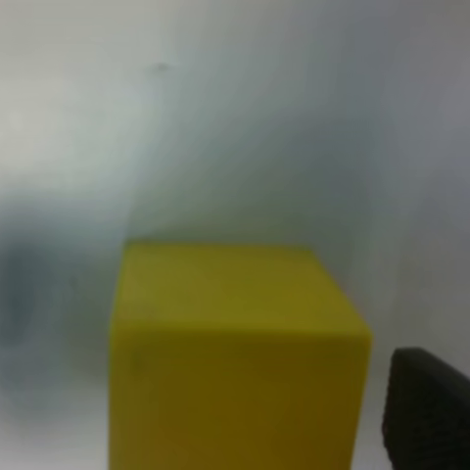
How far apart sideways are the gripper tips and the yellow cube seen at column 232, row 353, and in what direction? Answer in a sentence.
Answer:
I'd say 0.8 cm to the right.
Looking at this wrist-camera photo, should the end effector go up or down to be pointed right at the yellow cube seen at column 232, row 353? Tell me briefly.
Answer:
Needs to go up.
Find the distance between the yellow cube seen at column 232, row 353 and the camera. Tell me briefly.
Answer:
9.1 cm, roughly.
